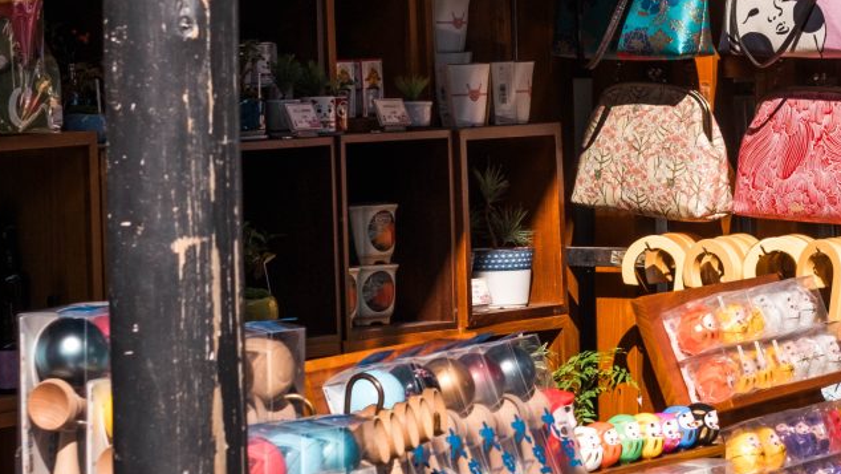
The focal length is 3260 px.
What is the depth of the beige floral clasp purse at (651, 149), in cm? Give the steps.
Edges: (573, 180), (731, 180)
True size ≈ 31.8 cm
Size in pixels = 731 - 573 = 158 px
Distance from the camera = focal length × true size / size in pixels = 3260 × 31.8 / 158 = 656.1 cm
